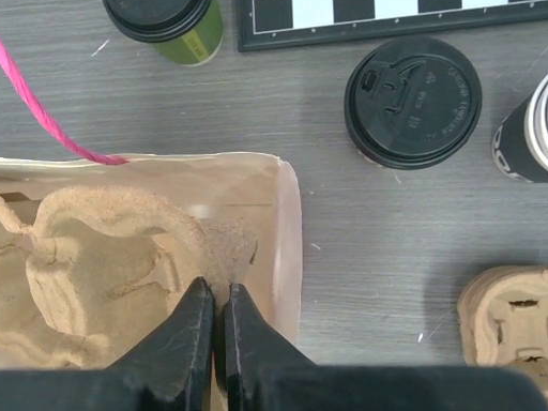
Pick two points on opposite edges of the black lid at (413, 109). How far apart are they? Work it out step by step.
Real size ≈ 8.6 cm
Endpoints: (413, 37), (413, 168)
Size in pixels = 168 − 37 = 131 px
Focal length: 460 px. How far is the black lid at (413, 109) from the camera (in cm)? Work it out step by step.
Depth = focal length × real size ÷ size in pixels = 460 × 8.6 ÷ 131 = 30.2 cm
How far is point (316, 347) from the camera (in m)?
0.438
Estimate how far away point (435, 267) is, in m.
0.416
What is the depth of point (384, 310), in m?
0.426
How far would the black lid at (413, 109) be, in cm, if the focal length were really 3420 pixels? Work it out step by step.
Depth = focal length × real size ÷ size in pixels = 3420 × 8.6 ÷ 131 = 224.5 cm
